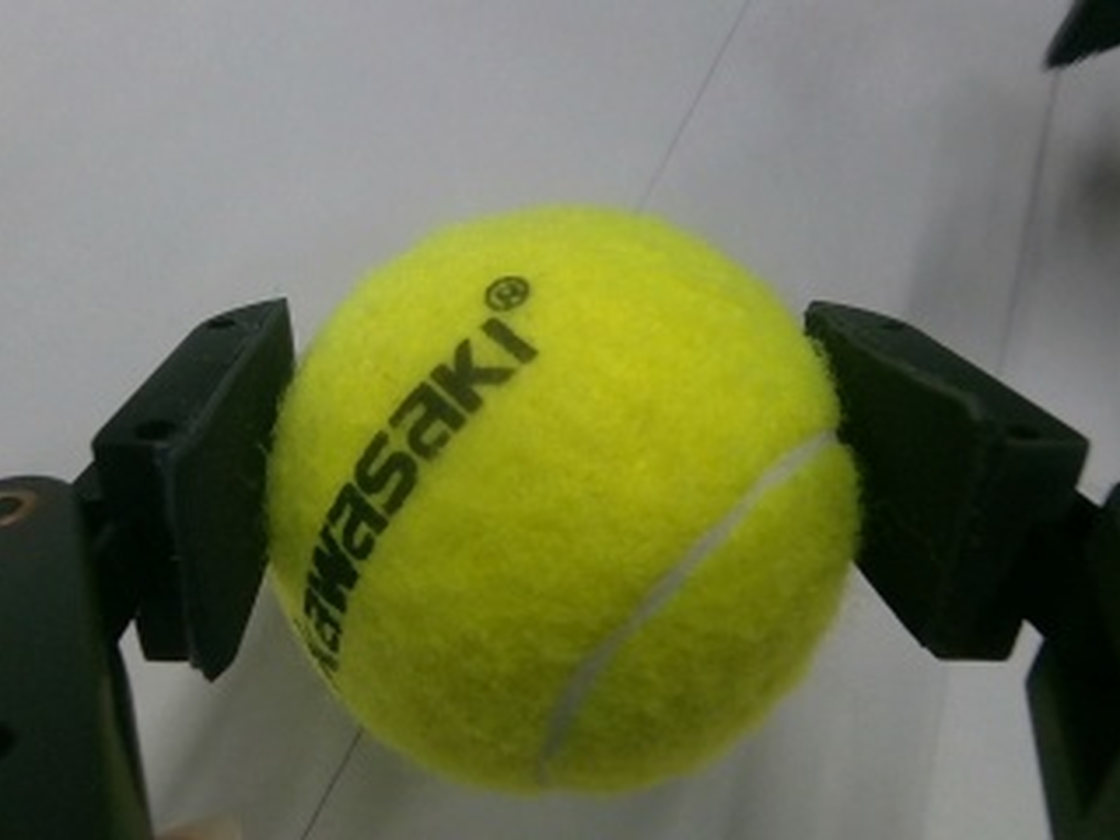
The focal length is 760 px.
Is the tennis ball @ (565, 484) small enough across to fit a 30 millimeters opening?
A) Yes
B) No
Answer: B
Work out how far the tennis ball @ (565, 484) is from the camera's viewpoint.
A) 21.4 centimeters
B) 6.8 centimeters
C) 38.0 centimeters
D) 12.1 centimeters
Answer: B
